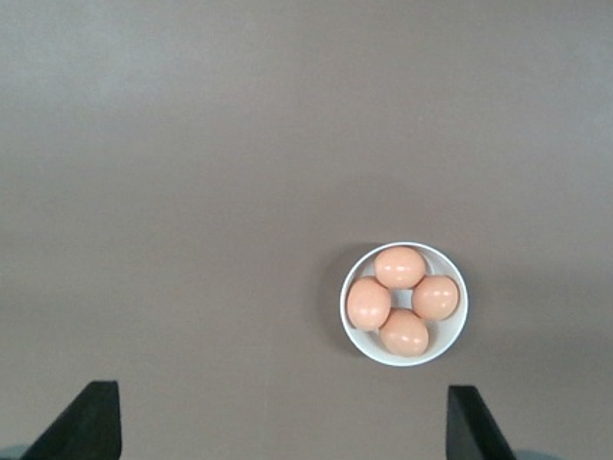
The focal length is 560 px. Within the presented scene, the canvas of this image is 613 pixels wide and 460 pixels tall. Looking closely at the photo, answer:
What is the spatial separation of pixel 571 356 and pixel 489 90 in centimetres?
28.5

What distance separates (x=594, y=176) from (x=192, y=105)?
0.404 metres

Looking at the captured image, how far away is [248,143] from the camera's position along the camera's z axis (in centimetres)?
54.8

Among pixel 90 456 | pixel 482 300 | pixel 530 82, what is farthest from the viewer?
pixel 482 300

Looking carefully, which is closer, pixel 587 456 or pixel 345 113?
pixel 345 113

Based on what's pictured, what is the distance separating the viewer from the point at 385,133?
1.776 ft

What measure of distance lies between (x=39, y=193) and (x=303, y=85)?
286 mm

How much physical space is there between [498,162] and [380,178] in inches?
4.64

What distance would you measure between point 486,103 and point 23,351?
0.534 meters

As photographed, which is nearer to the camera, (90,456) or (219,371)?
(90,456)

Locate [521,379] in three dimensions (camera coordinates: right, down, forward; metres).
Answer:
(0.222, 0.154, 0.576)

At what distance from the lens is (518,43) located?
522 mm

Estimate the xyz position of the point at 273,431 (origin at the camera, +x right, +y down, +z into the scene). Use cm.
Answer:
(-3.4, 21.0, 59.6)

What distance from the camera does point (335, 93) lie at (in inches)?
21.14

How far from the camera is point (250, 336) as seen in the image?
0.580 meters

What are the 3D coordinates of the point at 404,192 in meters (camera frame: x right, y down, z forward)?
(0.097, -0.038, 0.550)

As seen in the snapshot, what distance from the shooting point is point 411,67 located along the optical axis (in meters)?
0.530

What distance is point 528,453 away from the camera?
58.7cm

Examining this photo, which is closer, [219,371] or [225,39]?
[225,39]

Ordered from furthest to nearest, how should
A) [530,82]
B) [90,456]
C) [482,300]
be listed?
1. [482,300]
2. [530,82]
3. [90,456]

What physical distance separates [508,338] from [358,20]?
35.2 centimetres

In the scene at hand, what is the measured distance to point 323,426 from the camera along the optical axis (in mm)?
593

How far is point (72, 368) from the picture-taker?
593mm
